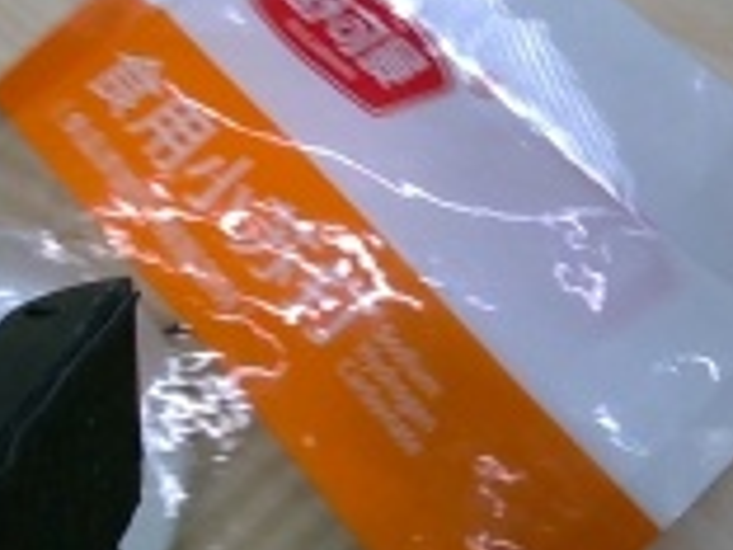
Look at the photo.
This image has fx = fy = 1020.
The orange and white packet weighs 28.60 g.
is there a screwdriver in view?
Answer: No, no screwdriver.
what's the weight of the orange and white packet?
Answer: 28.60 g
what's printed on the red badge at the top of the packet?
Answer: It has white Chinese characters on it.
At what distance from the camera does the bag at <368, 317> appear?
Answer: approximately 17.5 cm
Determine whether point <124, 227> is positioned at a distance of less than 8 cm from the camera. Write 1 for yes and 0 for no.
Answer: 0
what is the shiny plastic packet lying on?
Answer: A light wood-look surface
Give me the depth of point <270, 213>.
Answer: approximately 18.2 cm
